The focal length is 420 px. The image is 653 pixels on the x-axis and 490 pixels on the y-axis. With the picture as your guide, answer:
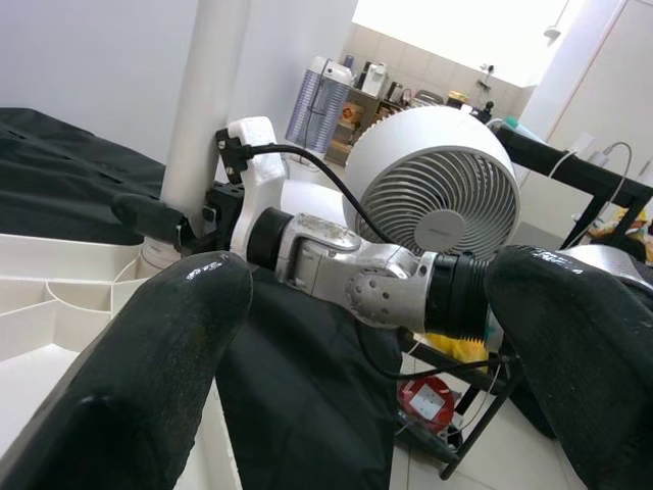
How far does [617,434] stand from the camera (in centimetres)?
6.4

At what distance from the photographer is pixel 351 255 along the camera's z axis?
0.31 meters

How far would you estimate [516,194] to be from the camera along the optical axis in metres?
0.50

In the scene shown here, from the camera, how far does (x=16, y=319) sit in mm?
252

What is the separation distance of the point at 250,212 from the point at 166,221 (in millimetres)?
63

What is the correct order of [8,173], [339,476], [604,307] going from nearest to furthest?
1. [604,307]
2. [339,476]
3. [8,173]

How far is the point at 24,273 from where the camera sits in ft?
0.96

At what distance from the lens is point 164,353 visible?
2.50 inches

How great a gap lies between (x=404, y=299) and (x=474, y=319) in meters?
0.05

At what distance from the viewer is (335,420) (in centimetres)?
32.2

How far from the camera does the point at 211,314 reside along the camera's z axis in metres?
0.08

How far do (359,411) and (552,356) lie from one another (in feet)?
0.94

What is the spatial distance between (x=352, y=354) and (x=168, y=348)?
335 mm

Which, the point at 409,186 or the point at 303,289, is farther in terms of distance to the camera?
the point at 409,186

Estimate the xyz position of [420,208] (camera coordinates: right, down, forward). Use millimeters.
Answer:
(125, -50, 557)

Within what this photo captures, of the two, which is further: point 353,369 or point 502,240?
point 502,240

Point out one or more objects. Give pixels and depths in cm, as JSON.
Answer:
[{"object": "white fan", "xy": [434, 179], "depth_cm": 53.2}]

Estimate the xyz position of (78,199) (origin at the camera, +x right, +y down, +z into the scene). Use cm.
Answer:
(-27.1, -5.0, 44.3)
